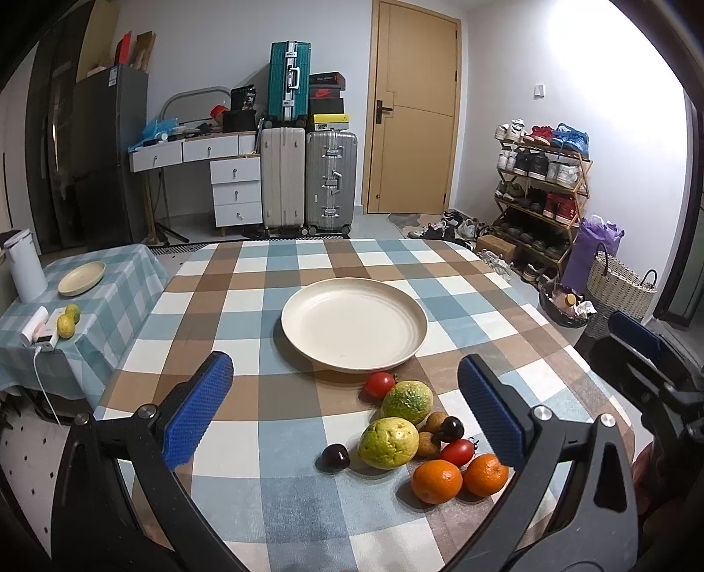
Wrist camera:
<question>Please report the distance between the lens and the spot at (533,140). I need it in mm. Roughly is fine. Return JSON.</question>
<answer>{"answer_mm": 1190}</answer>
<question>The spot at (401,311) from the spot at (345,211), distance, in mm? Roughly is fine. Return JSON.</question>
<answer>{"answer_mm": 1580}</answer>
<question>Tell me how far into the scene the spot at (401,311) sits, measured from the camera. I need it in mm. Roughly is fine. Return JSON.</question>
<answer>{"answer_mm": 405}</answer>
